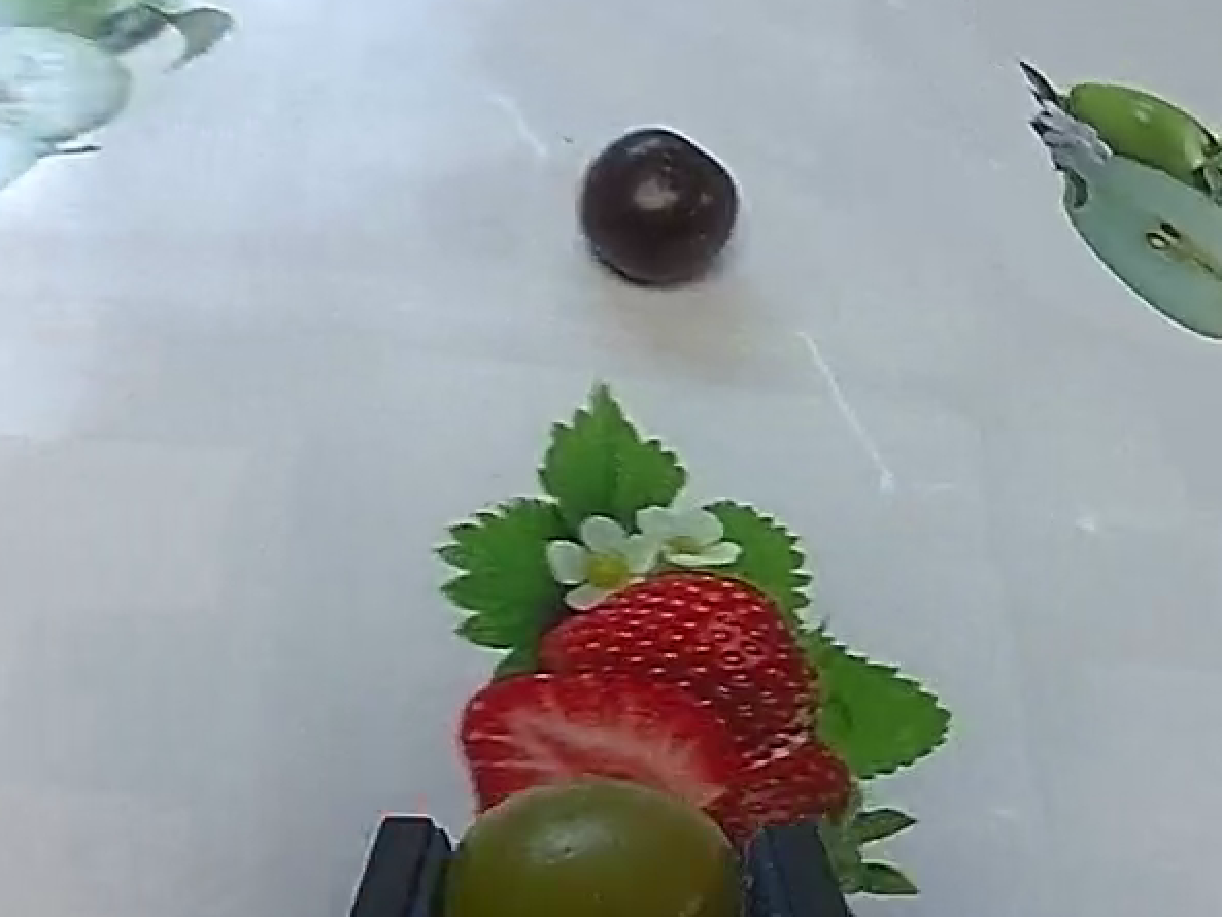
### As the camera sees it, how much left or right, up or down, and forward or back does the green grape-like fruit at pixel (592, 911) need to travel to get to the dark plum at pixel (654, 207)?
1.1 cm right, 9.1 cm up, 11.0 cm forward

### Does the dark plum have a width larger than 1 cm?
Yes

